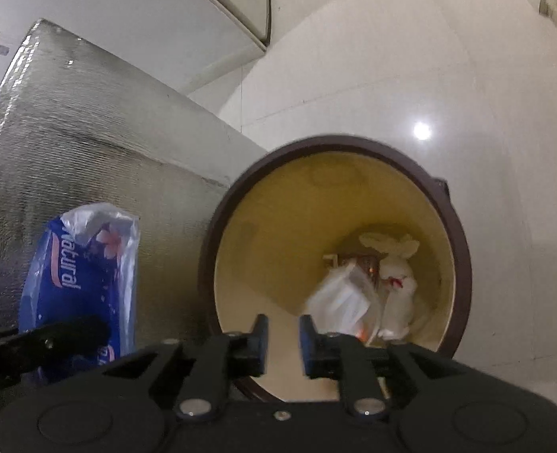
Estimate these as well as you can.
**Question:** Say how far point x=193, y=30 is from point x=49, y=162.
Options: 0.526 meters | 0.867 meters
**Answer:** 0.867 meters

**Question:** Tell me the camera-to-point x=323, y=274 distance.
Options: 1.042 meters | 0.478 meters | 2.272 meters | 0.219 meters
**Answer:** 0.478 meters

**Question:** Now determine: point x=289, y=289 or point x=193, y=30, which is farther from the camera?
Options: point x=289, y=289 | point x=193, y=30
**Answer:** point x=193, y=30

